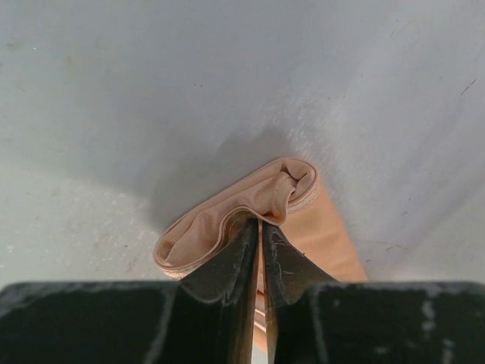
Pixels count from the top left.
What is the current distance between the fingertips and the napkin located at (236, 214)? My estimate: 0.016 metres.
